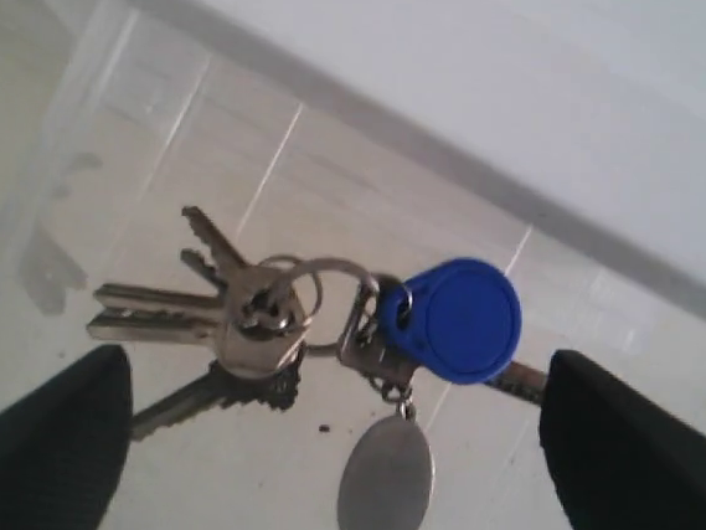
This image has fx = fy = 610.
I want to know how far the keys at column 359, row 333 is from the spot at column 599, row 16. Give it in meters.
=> 0.266 m
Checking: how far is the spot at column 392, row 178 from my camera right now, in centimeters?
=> 30.9 cm
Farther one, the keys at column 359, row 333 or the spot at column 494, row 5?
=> The spot at column 494, row 5
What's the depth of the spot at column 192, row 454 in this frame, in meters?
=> 0.300 m
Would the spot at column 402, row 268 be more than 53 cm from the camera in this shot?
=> No
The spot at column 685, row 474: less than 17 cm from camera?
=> Yes
